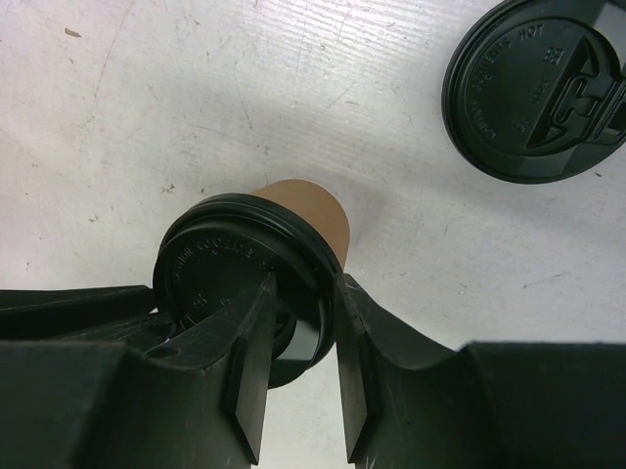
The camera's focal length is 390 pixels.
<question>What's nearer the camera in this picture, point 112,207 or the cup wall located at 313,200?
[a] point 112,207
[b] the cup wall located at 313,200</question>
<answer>b</answer>
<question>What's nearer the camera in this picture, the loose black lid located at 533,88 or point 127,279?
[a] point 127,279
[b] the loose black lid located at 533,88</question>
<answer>b</answer>
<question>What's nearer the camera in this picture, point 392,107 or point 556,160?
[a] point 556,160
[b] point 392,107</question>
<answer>a</answer>
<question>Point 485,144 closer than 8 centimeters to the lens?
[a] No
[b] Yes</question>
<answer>a</answer>
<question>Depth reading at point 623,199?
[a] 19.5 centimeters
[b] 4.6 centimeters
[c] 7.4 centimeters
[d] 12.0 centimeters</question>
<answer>a</answer>
